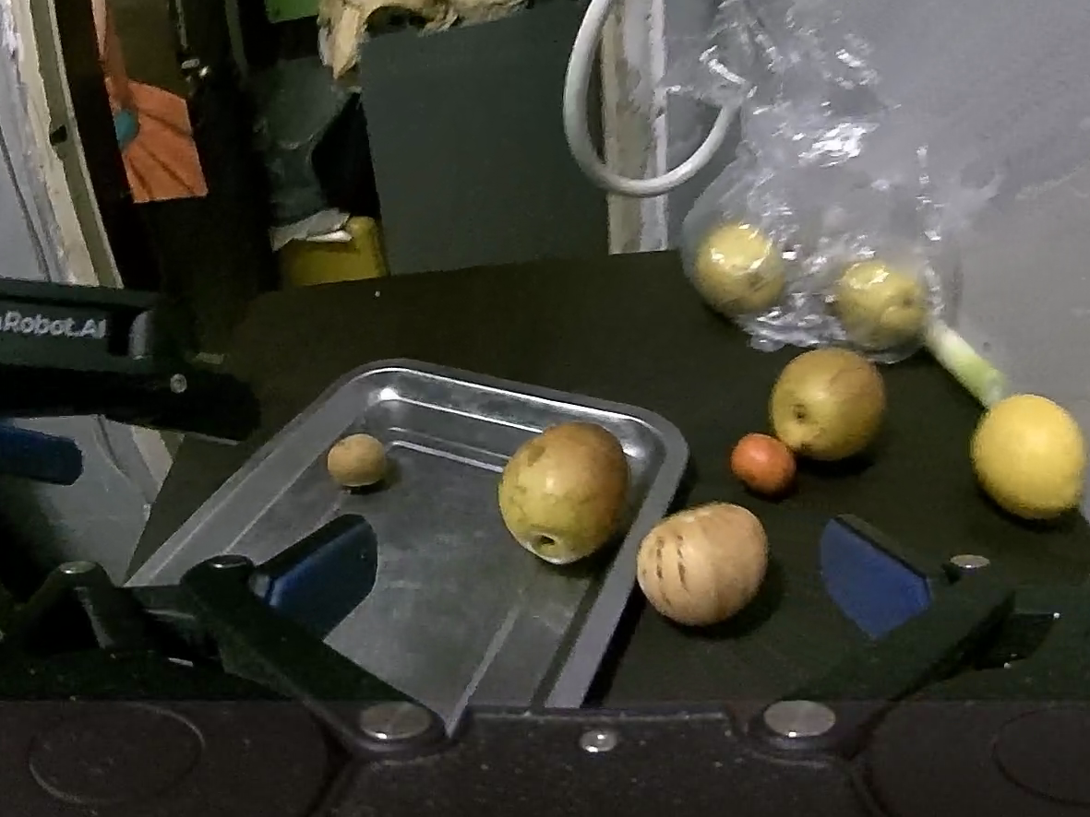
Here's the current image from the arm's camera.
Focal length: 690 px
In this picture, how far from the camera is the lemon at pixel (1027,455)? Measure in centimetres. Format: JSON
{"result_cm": 26.4}
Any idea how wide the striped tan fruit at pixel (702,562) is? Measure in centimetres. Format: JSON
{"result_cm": 4.9}
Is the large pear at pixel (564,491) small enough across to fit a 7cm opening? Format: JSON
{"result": true}
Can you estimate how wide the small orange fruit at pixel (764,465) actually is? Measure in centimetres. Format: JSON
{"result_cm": 3.3}
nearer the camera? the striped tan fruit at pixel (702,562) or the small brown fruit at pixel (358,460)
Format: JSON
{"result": "striped tan fruit"}
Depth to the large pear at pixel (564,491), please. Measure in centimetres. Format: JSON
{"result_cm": 26.1}
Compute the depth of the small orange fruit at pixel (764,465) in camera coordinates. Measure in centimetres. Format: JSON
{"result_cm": 30.2}
